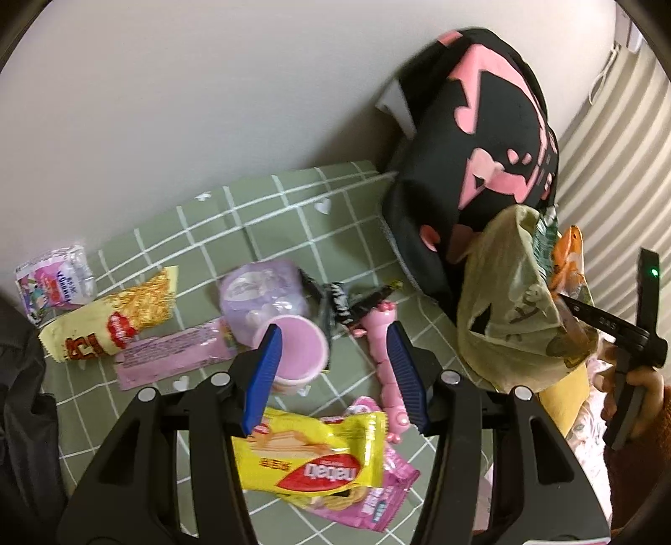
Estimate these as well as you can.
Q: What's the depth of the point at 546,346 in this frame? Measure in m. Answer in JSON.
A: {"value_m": 0.184}
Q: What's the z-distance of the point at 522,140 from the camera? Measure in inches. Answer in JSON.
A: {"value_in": 9.5}
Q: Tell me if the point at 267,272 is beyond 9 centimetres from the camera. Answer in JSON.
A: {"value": true}
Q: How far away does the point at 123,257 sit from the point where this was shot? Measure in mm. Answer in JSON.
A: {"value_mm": 182}
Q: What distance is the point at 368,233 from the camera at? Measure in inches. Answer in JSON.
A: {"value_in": 9.9}
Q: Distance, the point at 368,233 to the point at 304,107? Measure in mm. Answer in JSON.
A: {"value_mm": 138}
